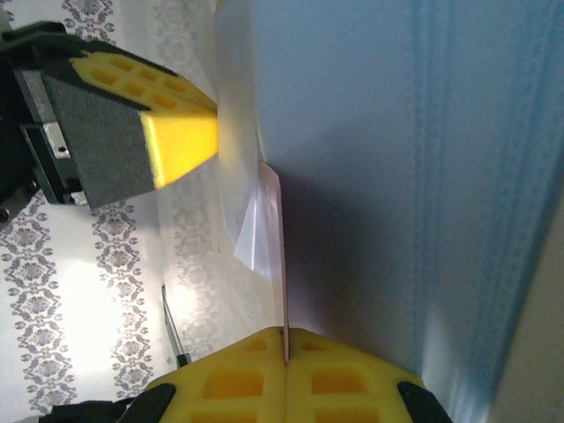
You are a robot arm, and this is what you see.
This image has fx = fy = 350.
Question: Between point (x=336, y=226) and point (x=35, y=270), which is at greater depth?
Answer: From the camera's viewpoint, the farther of point (x=336, y=226) and point (x=35, y=270) is point (x=35, y=270).

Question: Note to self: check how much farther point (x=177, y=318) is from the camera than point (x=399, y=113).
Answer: From the viewpoint, point (x=177, y=318) is farther than point (x=399, y=113) by approximately 42.6 cm.

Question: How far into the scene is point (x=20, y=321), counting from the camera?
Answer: The estimated depth of point (x=20, y=321) from the camera is 56.8 cm.

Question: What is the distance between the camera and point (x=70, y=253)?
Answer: Point (x=70, y=253) has a depth from the camera of 58.3 cm.

